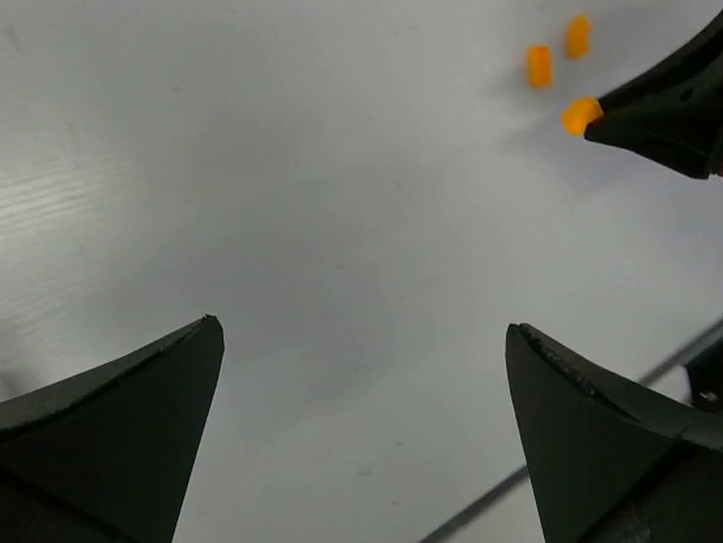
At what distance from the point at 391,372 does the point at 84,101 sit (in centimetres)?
27.2

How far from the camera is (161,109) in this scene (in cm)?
31.6

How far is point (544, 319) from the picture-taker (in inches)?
18.01

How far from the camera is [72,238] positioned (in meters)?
0.30

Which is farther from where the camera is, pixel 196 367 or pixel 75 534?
pixel 196 367

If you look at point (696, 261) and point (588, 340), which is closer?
point (588, 340)

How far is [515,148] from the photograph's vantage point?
1.410ft

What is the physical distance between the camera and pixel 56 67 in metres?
0.29

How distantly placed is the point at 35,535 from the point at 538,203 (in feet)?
1.42

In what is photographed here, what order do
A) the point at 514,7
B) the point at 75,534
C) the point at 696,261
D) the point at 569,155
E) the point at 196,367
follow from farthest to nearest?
1. the point at 696,261
2. the point at 569,155
3. the point at 514,7
4. the point at 196,367
5. the point at 75,534

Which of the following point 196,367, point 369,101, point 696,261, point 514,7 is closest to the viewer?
point 196,367

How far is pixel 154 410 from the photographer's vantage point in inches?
4.33

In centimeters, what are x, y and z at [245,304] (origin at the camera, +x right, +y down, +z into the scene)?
(-7.8, 2.2, 34.7)

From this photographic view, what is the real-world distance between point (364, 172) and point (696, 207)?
0.40 metres

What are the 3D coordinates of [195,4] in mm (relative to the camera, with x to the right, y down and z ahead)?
(-103, -166, 319)

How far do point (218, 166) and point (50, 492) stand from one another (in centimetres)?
27.8

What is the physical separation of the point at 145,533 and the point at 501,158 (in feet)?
1.27

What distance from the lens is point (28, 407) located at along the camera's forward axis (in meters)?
0.09

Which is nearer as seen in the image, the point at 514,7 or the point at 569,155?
the point at 514,7

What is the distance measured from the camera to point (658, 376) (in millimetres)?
532

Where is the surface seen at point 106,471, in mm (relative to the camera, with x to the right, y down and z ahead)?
(-45, 36, 92)

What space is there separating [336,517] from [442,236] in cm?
23.1

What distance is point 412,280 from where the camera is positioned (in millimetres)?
398
